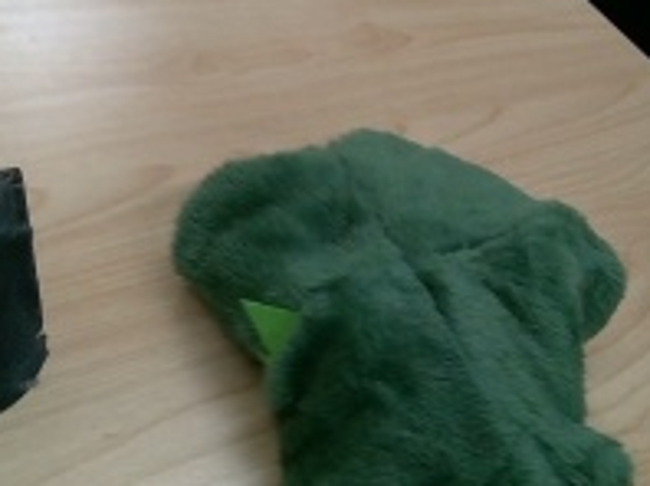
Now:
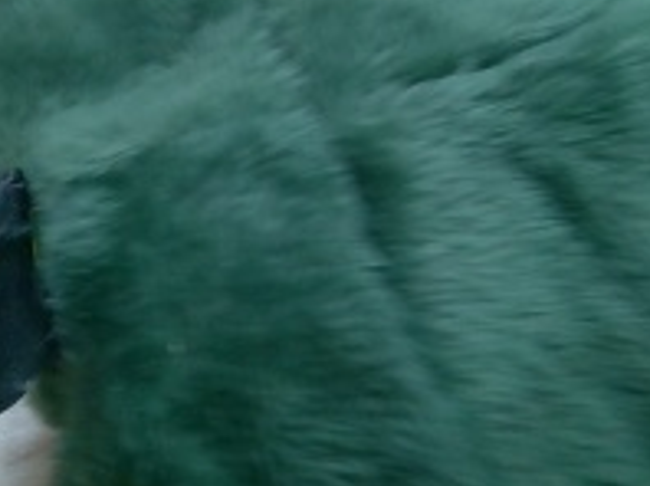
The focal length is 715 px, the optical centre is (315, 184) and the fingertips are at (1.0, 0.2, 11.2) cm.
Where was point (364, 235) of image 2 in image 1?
[435, 308]
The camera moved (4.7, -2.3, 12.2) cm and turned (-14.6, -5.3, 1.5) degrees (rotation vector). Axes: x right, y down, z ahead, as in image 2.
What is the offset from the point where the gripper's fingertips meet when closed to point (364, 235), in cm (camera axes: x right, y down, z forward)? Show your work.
Same point in image 1: (435, 308)
Lens distortion: small
With the camera's turn undone = (435, 308) rotated by (14.6, 5.3, -1.5) degrees = (504, 121)
Parallax in x = 504 - 364 = 140 px
Pixels from centre = 504 - 315 = 189 px
Depth = (focal length * move right - pixels from centre * move ahead) / parallax = (715 * 4.7 - 189 * 12.2) / 140 = (3360.5 - 2305.8) / 140 = 1054.7 / 140 = 7.5 cm
Right of the camera = (x - centre x) * depth / focal length = (364 - 315) * 7.5 / 715 = 0.5 cm
Down from the camera = (y - centre y) * depth / focal length = (235 - 184) * 7.5 / 715 = 0.5 cm
Offset = (right, down, depth) - fingertips = (0.5, 0.5, 7.5) - (1.0, 0.2, 11.2) = (-0.5, 0.3, -3.7) cm
Between the fingers? maybe
